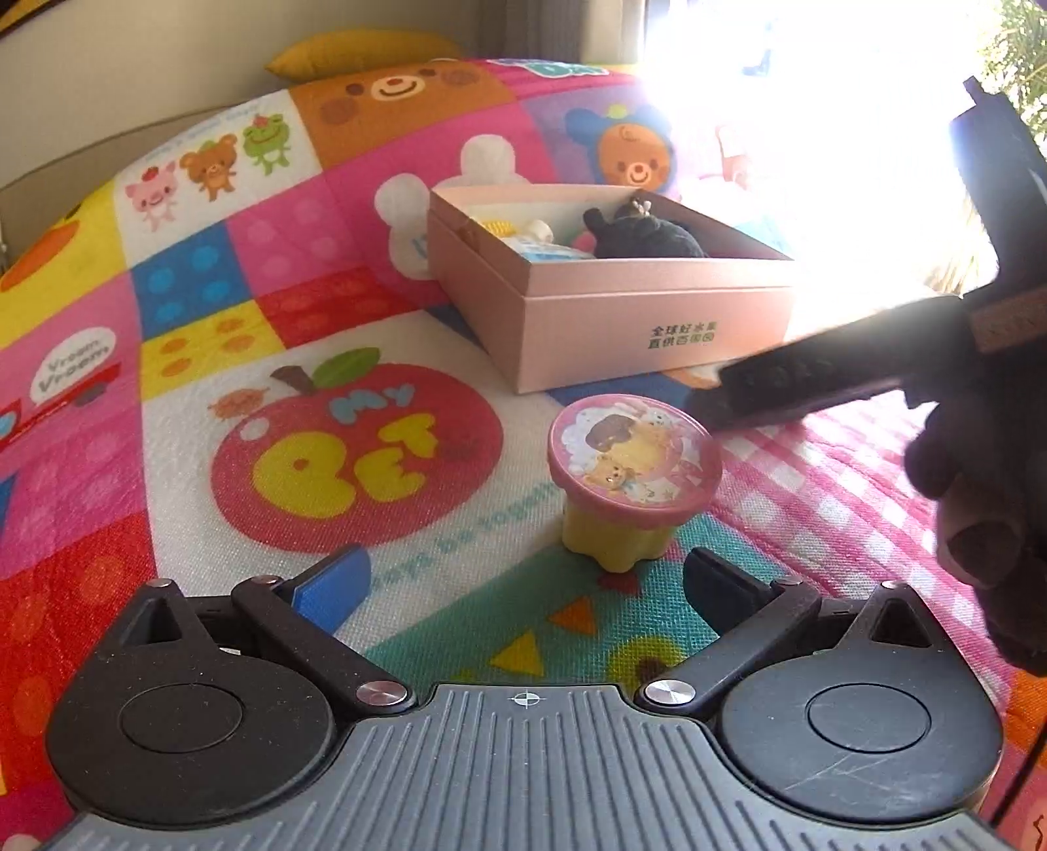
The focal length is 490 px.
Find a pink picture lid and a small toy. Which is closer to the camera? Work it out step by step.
Pink picture lid: pixel (630, 459), depth ≈ 14.3 cm
Small toy: pixel (638, 234), depth ≈ 28.2 cm
Compare the depths: 14.3 < 28.2
Closer: pink picture lid
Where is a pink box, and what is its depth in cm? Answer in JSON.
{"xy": [557, 323], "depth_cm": 22.5}
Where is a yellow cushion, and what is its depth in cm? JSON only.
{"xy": [347, 51], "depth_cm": 69.2}
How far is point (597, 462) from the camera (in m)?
0.141
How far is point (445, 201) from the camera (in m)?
0.294
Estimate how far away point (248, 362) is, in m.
0.254
